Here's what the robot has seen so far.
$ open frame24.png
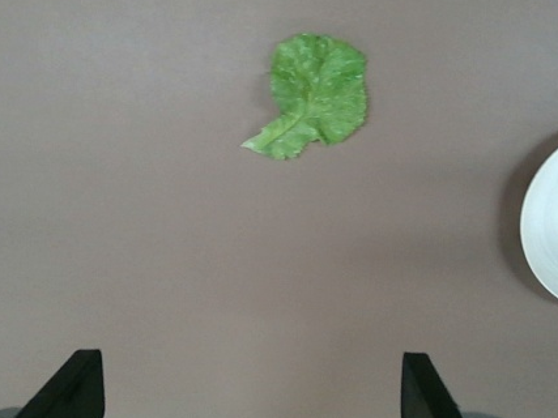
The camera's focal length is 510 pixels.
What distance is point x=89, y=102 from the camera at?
62 centimeters
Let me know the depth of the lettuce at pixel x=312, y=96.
59 centimeters
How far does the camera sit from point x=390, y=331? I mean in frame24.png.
65 centimeters
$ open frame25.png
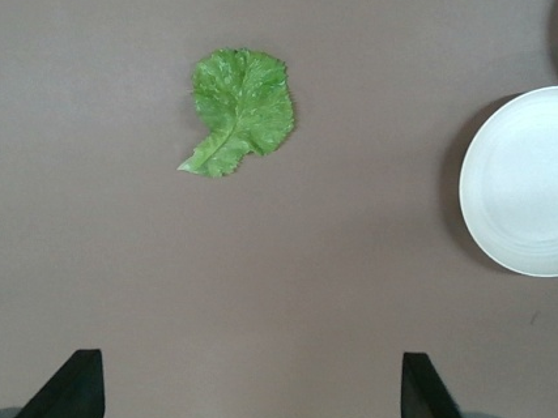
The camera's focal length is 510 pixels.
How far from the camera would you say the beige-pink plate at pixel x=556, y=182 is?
61 centimeters
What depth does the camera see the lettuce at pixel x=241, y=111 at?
59 centimeters
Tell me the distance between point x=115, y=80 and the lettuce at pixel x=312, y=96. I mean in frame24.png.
24 centimeters
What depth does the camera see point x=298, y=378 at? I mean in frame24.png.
67 centimeters
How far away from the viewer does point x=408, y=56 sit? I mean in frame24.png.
58 centimeters
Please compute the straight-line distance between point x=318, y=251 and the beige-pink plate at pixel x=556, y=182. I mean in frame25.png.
30 centimeters
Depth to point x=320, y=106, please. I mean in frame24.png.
59 centimeters
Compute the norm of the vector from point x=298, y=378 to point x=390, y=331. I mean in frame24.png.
14 centimeters
